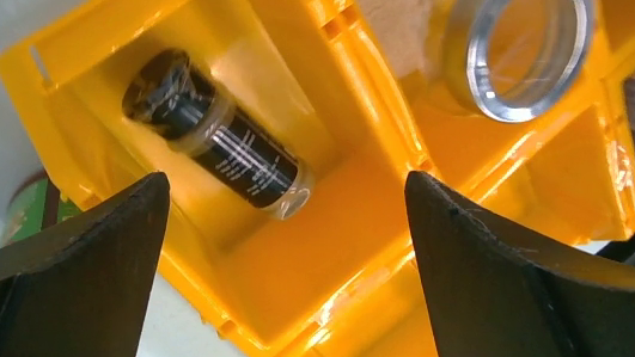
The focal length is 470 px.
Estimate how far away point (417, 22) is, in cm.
28.3
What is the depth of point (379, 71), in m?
0.204
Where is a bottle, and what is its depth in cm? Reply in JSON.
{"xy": [173, 98], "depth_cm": 21.0}
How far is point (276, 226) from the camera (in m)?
0.287
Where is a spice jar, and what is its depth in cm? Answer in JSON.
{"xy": [482, 25], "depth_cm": 18.1}
